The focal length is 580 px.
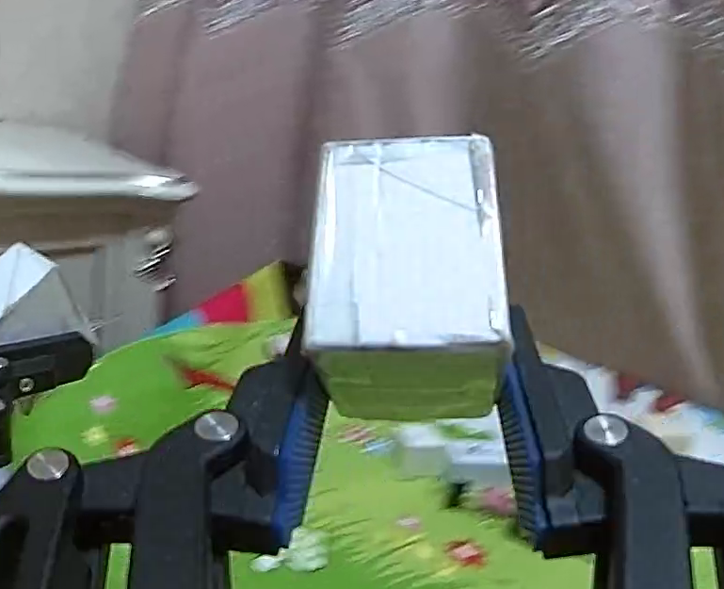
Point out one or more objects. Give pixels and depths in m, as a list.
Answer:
- similar white box (406, 229): 0.100 m

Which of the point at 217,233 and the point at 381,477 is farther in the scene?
the point at 217,233

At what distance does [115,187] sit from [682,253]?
679 mm

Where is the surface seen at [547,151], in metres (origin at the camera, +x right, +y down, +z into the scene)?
(0.228, -0.172, 0.670)

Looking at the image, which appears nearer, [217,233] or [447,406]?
[447,406]

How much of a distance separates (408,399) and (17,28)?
1.093 metres

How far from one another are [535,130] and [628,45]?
160mm

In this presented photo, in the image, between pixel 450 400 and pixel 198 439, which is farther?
pixel 450 400

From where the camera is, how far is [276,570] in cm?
39.1

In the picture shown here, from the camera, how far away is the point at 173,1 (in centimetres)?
93.5

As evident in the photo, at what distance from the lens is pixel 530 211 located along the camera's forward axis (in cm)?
72.2

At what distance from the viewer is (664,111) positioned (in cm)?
57.6

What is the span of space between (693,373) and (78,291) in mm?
775

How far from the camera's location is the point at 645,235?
0.620m

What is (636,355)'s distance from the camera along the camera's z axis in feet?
2.227

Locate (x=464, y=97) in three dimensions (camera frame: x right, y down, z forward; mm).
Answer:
(142, -272, 762)

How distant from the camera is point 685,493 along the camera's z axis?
0.069 meters

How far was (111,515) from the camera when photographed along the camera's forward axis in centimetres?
7.4
